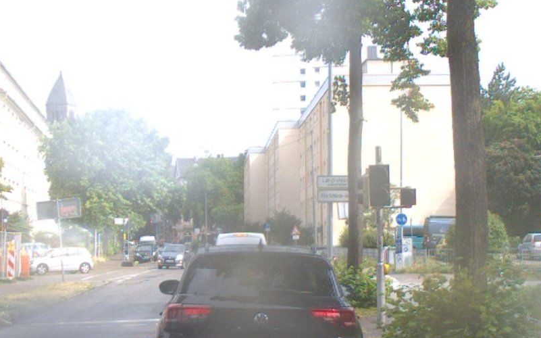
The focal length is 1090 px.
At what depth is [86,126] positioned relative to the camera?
3085 inches

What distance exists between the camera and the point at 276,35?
2764 centimetres

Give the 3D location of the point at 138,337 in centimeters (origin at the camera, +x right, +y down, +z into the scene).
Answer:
(-105, 128, 859)

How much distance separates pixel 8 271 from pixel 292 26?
76.7 ft

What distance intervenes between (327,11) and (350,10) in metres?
0.64

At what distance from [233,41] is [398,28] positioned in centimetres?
428

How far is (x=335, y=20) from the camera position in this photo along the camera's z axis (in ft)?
79.9

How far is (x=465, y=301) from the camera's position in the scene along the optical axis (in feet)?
42.6

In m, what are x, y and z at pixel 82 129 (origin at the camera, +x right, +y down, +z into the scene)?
(-13.60, -2.69, 78.90)

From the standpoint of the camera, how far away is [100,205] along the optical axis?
78078 mm

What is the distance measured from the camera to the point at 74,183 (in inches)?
3118

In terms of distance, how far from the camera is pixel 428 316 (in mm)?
12912

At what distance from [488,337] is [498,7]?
47.2ft

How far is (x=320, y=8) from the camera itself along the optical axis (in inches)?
1014

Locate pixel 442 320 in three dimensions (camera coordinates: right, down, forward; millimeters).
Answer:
(2074, 1734, 13082)

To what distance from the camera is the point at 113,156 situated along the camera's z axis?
78192 mm

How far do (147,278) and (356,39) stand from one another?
16500 millimetres

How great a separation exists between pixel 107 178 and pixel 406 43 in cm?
5512
